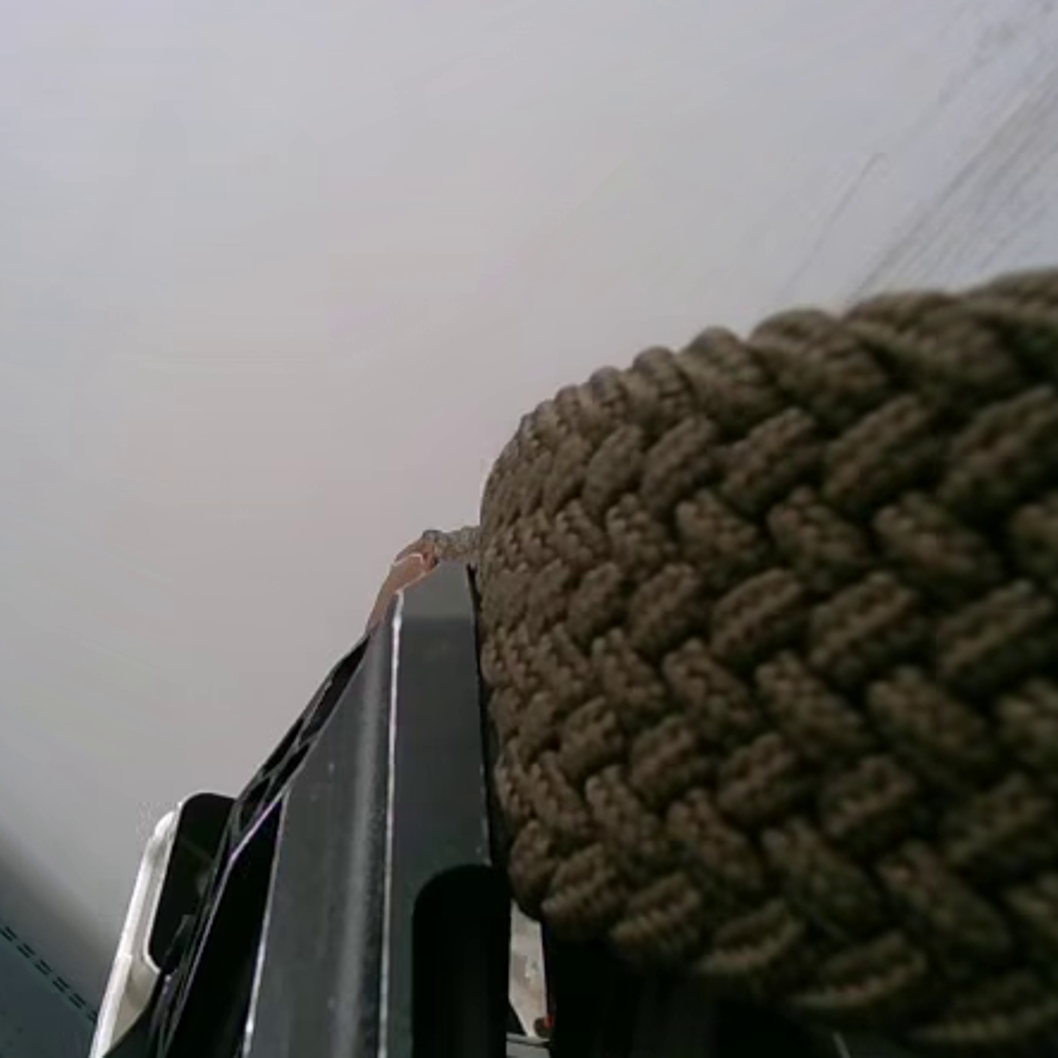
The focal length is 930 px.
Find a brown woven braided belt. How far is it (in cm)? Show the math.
Pixel: (865, 595)
Endpoints: (860, 306), (860, 1028)
Size in pixels = 1028 − 306 = 722 px
Physical size ≈ 4.7 cm
Depth = focal length × physical size / size in pixels = 930 × 4.7 / 722 = 6.1 cm
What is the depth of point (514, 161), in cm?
63.1
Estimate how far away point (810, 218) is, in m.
0.63
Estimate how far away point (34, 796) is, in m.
0.81
